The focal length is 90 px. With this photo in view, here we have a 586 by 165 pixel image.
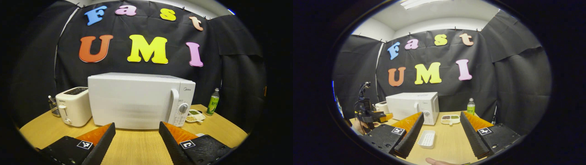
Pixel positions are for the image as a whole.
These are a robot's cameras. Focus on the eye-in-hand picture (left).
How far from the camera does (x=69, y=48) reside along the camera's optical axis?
492 millimetres

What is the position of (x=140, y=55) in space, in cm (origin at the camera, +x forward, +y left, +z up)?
(67.1, 4.5, 24.1)

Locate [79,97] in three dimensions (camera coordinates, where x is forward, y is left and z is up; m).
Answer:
(0.259, 0.254, -0.060)

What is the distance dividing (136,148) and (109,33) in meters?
0.858

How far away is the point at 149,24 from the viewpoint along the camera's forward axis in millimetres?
649

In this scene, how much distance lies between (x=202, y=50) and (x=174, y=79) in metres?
0.708

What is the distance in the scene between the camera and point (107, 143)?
84mm

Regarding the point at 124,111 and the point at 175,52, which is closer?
the point at 124,111

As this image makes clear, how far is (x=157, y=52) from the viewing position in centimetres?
68.6

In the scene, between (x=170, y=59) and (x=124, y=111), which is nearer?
(x=124, y=111)

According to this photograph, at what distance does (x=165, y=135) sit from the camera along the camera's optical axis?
4.18 inches

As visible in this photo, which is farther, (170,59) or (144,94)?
(170,59)

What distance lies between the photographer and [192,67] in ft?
2.322

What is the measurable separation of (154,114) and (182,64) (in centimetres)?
57.5

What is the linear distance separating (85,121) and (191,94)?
0.453m

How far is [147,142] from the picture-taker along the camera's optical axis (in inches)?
9.60

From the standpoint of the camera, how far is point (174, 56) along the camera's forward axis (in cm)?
69.6
